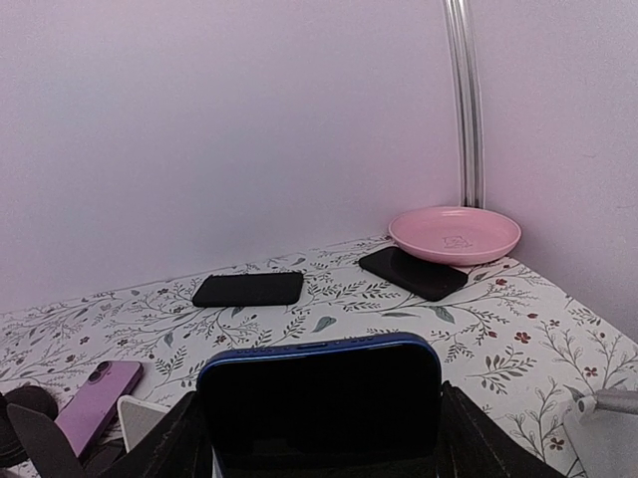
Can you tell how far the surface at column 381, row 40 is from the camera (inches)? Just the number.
18.1
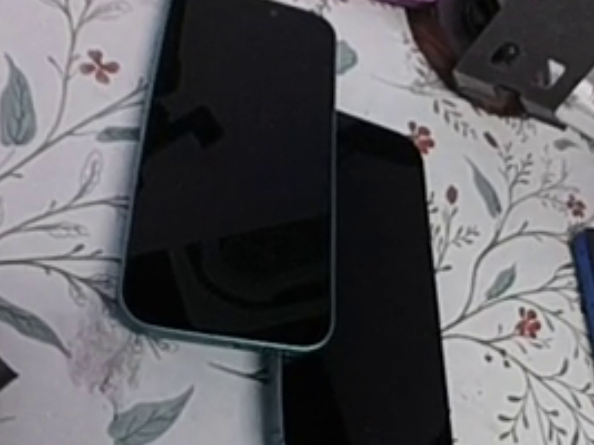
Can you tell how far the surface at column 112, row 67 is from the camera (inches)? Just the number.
10.5
